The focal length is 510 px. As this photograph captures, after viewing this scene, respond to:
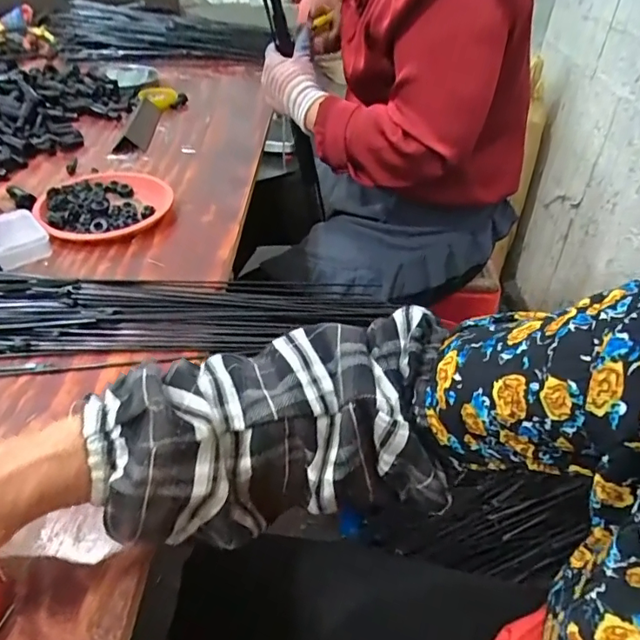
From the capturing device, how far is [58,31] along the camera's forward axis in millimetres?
1191

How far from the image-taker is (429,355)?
0.297 metres

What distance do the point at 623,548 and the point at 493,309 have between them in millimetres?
858

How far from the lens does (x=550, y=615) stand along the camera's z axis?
251mm

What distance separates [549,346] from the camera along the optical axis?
229 millimetres

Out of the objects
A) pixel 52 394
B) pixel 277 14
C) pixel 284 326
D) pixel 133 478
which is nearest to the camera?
pixel 133 478

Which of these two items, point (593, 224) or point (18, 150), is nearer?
point (18, 150)

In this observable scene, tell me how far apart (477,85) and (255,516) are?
0.599m

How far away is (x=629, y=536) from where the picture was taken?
19.0cm

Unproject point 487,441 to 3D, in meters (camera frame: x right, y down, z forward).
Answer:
(0.084, 0.061, 0.260)

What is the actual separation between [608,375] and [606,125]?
128.7cm

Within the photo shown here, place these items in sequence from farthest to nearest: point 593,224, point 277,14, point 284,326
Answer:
point 593,224 → point 277,14 → point 284,326

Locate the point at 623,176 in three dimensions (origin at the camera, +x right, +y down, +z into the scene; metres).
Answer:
(0.687, -0.324, 1.168)

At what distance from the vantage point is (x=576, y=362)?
0.217 m

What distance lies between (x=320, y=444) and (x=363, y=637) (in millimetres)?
337

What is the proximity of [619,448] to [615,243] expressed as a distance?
3.873ft

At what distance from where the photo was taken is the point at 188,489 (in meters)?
0.255

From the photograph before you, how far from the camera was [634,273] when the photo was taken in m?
1.185

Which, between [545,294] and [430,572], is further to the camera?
[545,294]

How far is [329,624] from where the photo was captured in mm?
513

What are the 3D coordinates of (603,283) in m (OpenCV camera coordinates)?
(0.720, -0.092, 1.310)

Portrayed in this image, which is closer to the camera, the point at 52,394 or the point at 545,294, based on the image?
the point at 52,394

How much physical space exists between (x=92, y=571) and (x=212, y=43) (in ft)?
3.713
